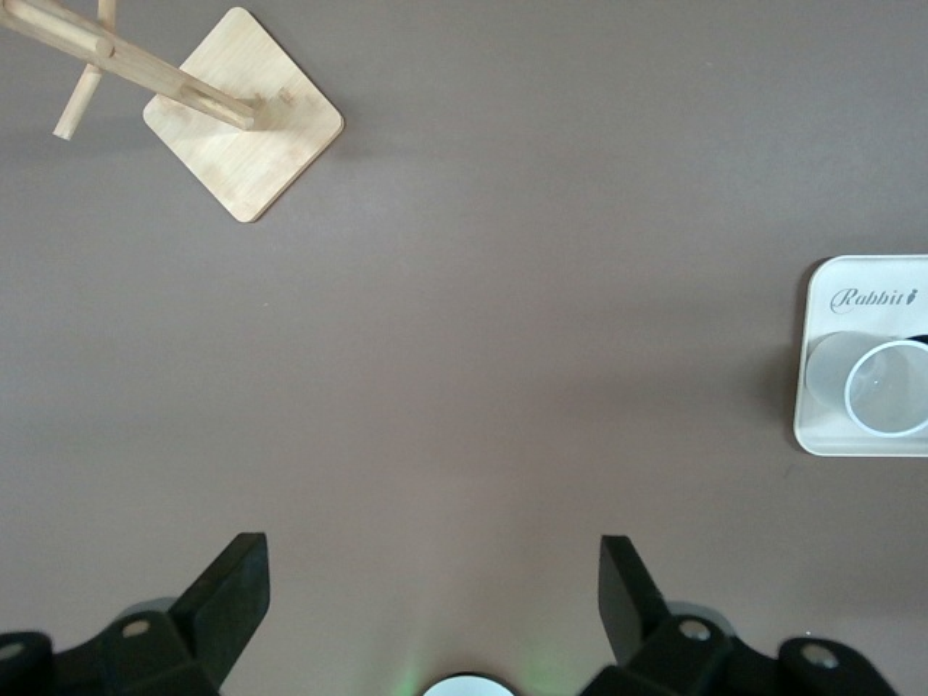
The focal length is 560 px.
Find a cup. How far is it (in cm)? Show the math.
Pixel: (872, 377)
Edges: (866, 334), (866, 431)
Apparent size = 431 - 334 = 97 px
Real size ~ 9.9 cm
Depth = focal length * real size / apparent size = 560 * 9.9 / 97 = 57.2 cm
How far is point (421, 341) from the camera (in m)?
0.636
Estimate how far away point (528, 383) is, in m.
0.637
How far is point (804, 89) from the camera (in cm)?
56.2
